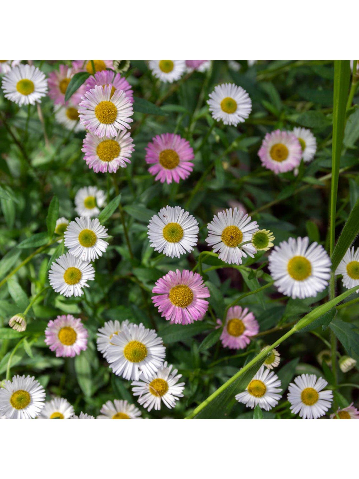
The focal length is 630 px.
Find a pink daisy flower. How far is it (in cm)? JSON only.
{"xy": [181, 297], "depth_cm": 20.8}
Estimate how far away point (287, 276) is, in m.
0.175
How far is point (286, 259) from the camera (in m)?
0.176
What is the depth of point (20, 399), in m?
0.219
